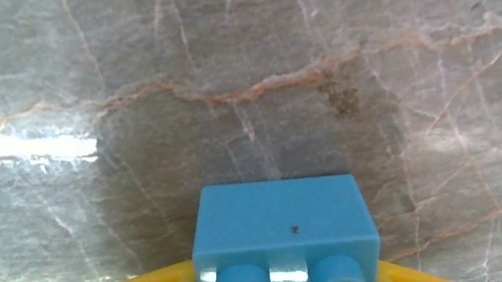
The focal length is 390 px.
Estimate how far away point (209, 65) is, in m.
0.068
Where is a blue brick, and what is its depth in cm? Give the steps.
Location: (287, 249)
Endpoints: (196, 273), (376, 273)
Size in pixels = 376 - 196 = 180 px
True size ~ 3.2 cm
Distance from the camera = focal length * true size / size in pixels = 390 * 3.2 / 180 = 6.9 cm
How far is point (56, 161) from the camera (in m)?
0.073
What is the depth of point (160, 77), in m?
0.068
